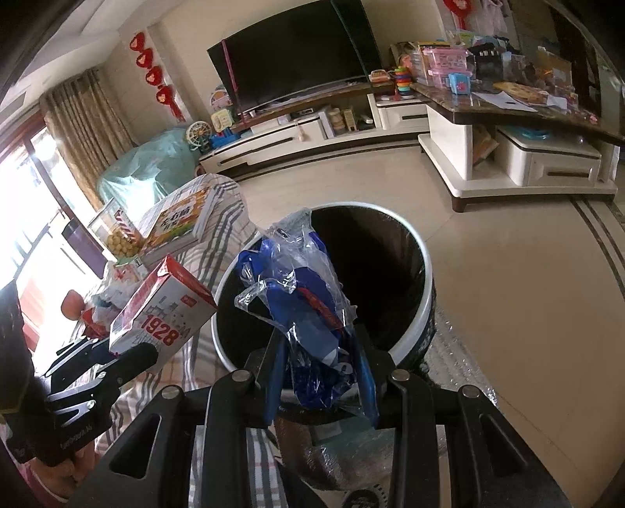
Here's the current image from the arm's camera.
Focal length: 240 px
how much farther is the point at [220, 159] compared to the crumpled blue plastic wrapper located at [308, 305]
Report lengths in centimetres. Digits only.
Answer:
164.7
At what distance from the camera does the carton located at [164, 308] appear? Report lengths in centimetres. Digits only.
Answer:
13.5
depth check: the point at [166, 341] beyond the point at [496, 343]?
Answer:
No.
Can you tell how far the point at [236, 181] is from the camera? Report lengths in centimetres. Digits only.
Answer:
181.9
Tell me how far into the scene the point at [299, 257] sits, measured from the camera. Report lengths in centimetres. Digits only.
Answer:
11.5
